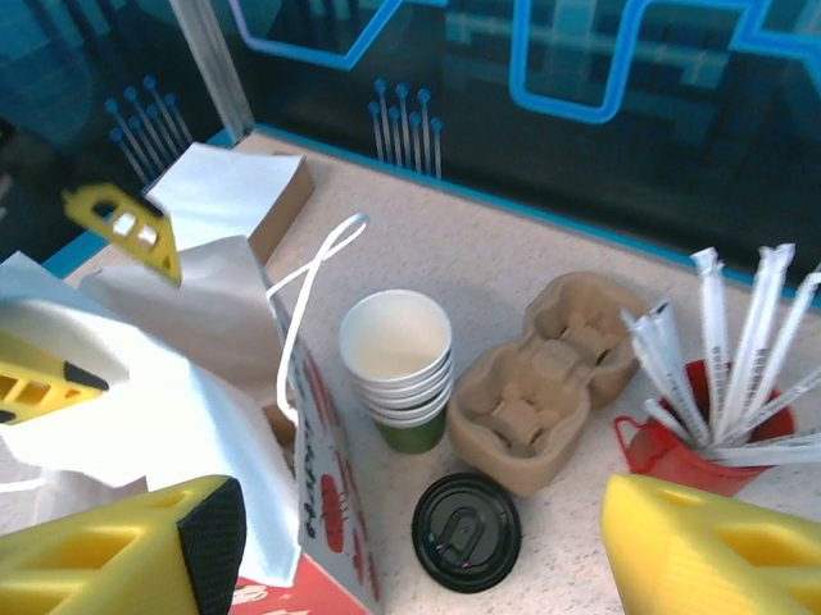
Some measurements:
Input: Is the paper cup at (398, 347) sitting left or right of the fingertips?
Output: From what I can see, left.
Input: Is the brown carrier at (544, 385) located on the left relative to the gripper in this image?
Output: no
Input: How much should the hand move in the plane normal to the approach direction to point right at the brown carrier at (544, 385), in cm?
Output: Shift 11.3 cm to the right and 18.0 cm down.
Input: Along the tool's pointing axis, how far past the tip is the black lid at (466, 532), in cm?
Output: Still 22.4 cm.
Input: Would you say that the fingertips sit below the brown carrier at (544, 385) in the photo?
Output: Yes.
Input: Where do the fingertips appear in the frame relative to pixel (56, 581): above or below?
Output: In the frame, the fingertips are above pixel (56, 581).
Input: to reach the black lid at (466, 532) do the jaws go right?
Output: yes
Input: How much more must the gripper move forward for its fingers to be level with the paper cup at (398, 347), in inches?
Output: Something like 11.2 in.
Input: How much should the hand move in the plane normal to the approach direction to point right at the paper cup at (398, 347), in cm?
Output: The alignment correction needed for the paper cup at (398, 347) in the gripper's own frame is 1.4 cm to the left and 13.3 cm down.
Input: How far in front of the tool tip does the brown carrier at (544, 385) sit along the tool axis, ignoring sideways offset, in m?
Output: Roughly 0.299 m.
